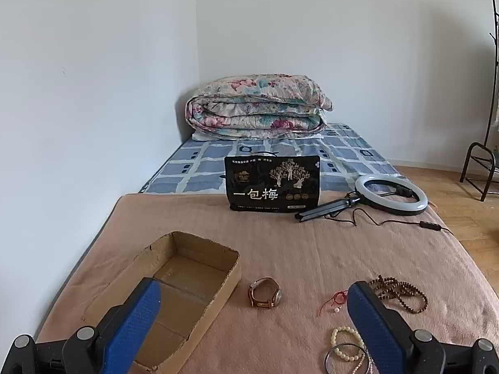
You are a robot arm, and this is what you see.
Operator: Which is closer to the camera if you compare the cardboard box at <197, 271> and the brown watch? Answer in a sentence.
Robot: The brown watch is closest.
Operator: Distance of the floral quilt at <276, 105> from the lens? Report lengths in centimetres. Tell me briefly.
Robot: Close to 117.1 centimetres.
Operator: Is the width of the black snack bag above 30 centimetres?
Robot: No
